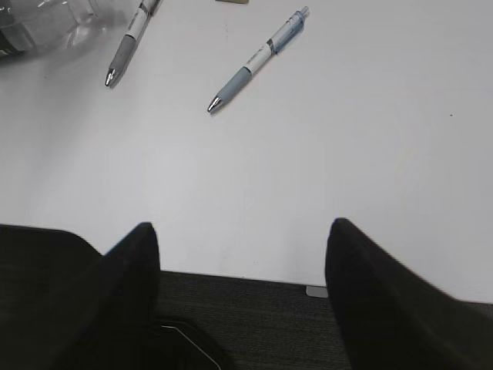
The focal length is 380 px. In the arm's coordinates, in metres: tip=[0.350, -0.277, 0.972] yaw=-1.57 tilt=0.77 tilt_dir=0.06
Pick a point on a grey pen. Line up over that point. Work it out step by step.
Grey pen: pixel (295, 23)
Going straight down, the gripper lands at: (254, 282)
Error right in the image ≈ 0.044 m
Error up in the image ≈ 0.238 m
Image right, in the arm's axes = (cos(yaw), sin(yaw)) = (cos(-1.57), sin(-1.57)) = (0.001, -1.000)
Image up, in the arm's axes = (-sin(yaw), cos(yaw)) = (1.000, 0.001)
Move = error right × image right + error up × image up = 0.044 × (0.001, -1.000) + 0.238 × (1.000, 0.001) = (0.238, -0.044) m
New position = tip + move = (0.350, -0.277) + (0.238, -0.044) = (0.588, -0.321) m
Length of the move = √(0.238² + (-0.044)²) = 0.242 m
Lined up already (within 0.02 m)? 0.242 ≥ 0.02, so no
